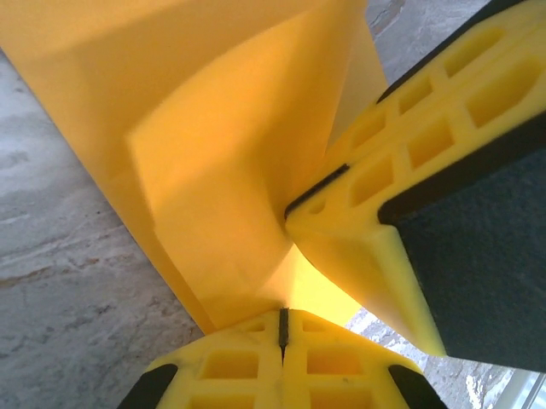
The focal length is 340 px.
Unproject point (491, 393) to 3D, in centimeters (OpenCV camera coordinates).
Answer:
(11.1, 9.7, 17.1)

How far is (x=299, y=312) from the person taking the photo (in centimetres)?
8.7

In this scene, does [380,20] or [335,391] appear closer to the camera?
[335,391]

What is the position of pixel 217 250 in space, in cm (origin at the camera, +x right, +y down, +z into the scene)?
(-1.5, 1.1, 8.3)

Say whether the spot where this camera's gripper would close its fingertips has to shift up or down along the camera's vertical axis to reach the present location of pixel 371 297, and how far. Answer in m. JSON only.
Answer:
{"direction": "up", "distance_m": 0.017}

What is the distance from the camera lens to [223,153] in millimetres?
81

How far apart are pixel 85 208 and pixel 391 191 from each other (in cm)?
5.9

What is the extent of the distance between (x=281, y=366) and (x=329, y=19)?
0.303 ft

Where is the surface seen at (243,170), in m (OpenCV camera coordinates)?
(-0.008, -0.009, 0.085)

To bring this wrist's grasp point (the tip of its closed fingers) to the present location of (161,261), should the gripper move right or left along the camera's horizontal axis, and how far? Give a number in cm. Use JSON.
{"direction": "left", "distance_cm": 2.8}

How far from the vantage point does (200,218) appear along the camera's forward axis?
80 millimetres

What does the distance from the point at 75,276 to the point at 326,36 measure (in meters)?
0.090

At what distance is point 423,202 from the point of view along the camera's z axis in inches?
1.72

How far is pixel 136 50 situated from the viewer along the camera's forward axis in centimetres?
7.0

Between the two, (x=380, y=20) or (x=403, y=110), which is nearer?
(x=403, y=110)

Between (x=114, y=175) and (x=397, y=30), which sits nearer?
(x=114, y=175)

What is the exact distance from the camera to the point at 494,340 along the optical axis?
56 mm

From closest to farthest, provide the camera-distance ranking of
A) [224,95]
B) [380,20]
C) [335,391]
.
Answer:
[335,391] → [224,95] → [380,20]

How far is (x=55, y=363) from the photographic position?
2.64 inches

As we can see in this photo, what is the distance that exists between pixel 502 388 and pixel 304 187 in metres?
0.179

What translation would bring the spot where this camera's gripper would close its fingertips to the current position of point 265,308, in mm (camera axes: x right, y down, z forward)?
(-4, -7, -2)

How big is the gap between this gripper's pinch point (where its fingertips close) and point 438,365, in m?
0.091

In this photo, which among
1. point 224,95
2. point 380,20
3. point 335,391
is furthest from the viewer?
point 380,20

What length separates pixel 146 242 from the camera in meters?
0.074

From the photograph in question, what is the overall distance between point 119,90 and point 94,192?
0.072 feet

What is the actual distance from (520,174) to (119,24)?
76 mm

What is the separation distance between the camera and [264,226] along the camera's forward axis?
0.089 meters
